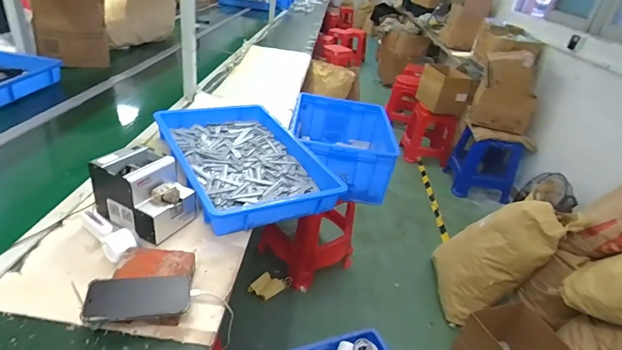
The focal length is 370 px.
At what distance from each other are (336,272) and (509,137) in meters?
1.61

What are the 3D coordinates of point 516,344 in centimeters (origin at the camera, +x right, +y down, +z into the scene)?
(82.4, 67.7, 149.6)

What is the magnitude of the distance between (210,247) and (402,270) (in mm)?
1301

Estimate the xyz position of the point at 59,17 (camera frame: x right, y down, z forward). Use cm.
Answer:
(-102.7, -64.4, 152.5)

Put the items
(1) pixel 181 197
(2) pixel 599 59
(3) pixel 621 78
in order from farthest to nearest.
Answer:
(2) pixel 599 59 → (3) pixel 621 78 → (1) pixel 181 197

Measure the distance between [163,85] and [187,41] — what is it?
1.18 m

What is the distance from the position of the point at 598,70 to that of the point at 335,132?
4.885 feet

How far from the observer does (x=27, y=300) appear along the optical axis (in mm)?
649

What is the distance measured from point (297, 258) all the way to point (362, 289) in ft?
1.11

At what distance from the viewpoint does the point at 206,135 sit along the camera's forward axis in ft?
3.94

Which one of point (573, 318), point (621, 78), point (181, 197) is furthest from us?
point (621, 78)

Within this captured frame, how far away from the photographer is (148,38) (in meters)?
2.12

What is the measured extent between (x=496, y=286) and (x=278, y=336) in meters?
0.95

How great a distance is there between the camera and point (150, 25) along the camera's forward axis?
6.920 feet

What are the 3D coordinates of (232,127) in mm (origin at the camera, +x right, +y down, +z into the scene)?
(-268, -160, 1265)

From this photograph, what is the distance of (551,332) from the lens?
4.662 feet

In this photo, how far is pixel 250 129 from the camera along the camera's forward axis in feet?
4.19

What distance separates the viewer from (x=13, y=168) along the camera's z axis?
180.6cm

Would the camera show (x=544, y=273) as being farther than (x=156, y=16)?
No

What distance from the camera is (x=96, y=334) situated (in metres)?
0.62

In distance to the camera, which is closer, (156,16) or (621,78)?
(621,78)

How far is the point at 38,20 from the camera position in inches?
60.64

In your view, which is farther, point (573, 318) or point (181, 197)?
point (573, 318)
